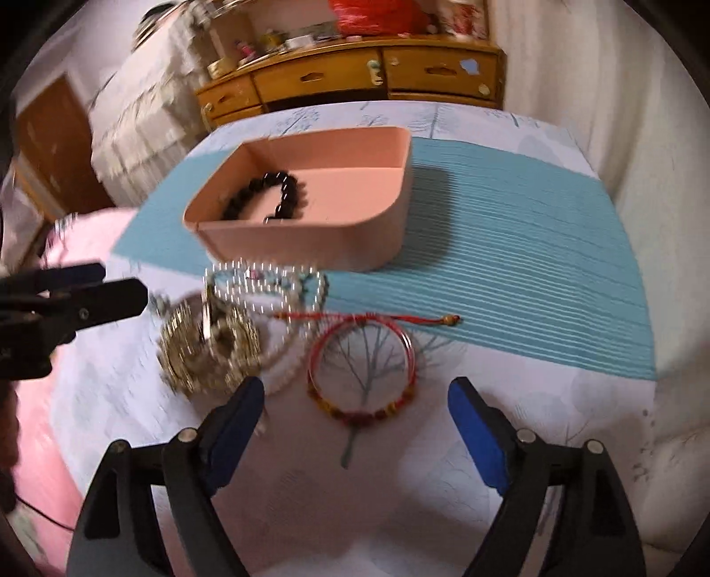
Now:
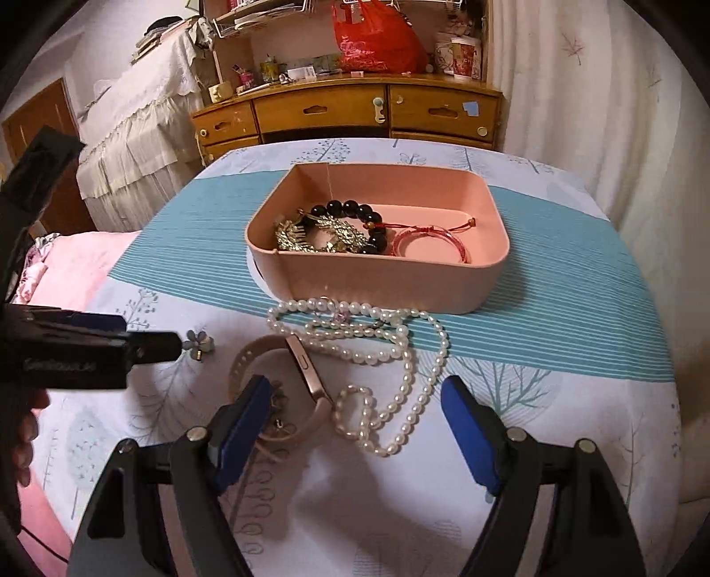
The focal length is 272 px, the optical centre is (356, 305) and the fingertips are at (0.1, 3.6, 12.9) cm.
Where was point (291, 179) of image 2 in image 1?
[238, 156]
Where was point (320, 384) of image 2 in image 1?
[213, 332]
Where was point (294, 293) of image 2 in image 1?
[223, 257]
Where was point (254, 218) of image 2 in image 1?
[196, 196]
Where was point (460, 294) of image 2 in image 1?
[347, 251]
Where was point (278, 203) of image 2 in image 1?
[223, 180]
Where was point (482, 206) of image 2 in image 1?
[398, 161]
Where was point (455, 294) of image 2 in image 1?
[343, 252]
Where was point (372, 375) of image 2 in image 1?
[264, 326]
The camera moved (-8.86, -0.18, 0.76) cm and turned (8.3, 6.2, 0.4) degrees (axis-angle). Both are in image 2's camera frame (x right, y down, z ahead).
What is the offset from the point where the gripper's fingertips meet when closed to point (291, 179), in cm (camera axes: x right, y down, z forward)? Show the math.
Same point in image 1: (238, 156)
Lens distortion: too large to triangulate
Depth by eye ≈ 22.8 cm
Right of the camera ≈ -6.0 cm
Down from the camera ≈ -11.7 cm
From the fingertips = (right, down, depth) - fingertips = (-6.0, -11.7, 22.8) - (0.1, 3.6, 12.9) = (-6.1, -15.3, 9.9) cm
Between the fingers? no
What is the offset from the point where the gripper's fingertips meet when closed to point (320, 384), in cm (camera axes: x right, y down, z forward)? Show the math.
Same point in image 1: (213, 332)
Lens distortion: too large to triangulate
Depth by eye ≈ 13.0 cm
Right of the camera = (x - centre x) × depth / focal length = (320 - 356) × 13.0 / 272 = -1.7 cm
Down from the camera = (y - centre y) × depth / focal length = (384 - 305) × 13.0 / 272 = 3.8 cm
From the fingertips = (right, down, depth) - fingertips = (-1.7, 3.8, 13.0) - (0.1, 3.6, 12.9) = (-1.8, 0.2, 0.1) cm
Between the fingers? yes
